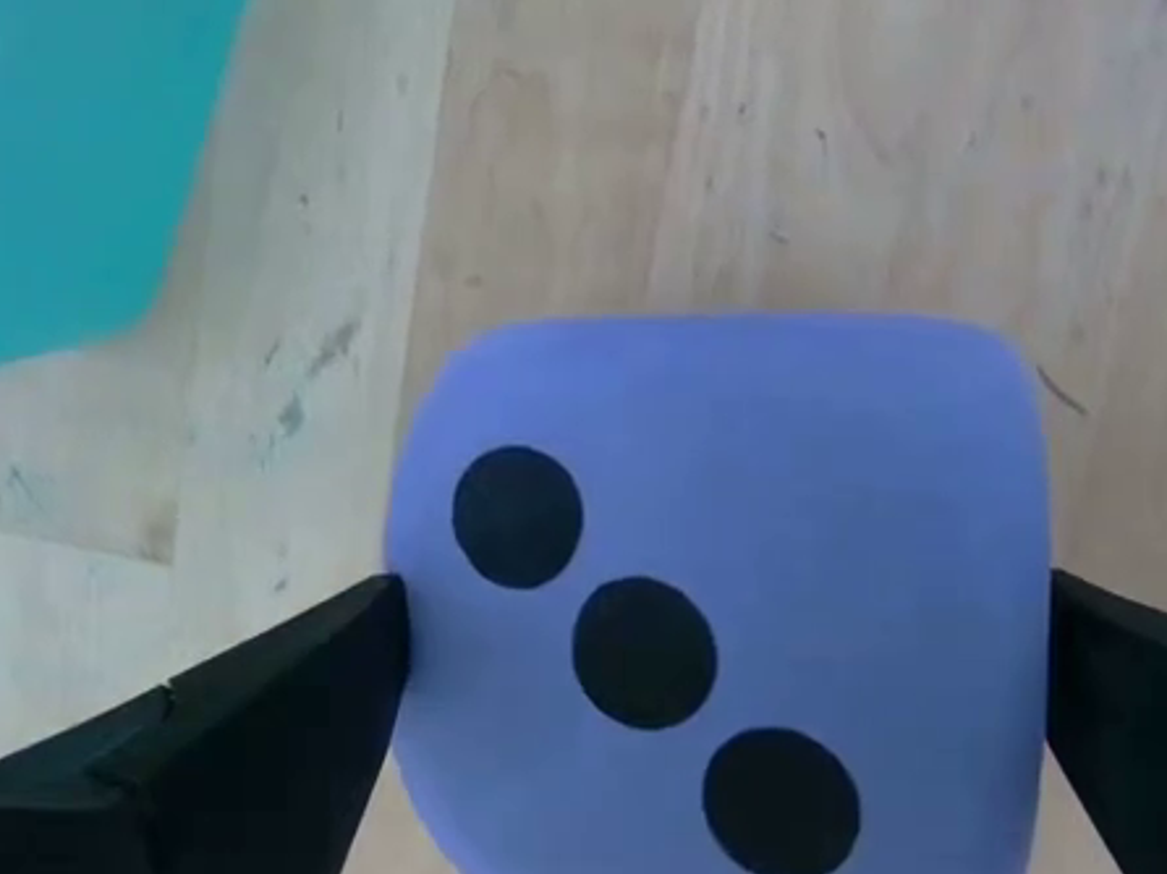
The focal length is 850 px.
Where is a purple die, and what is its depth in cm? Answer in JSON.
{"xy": [718, 508], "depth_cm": 10.3}
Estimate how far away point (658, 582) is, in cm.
10.5
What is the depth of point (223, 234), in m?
0.149
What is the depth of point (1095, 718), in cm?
9.0
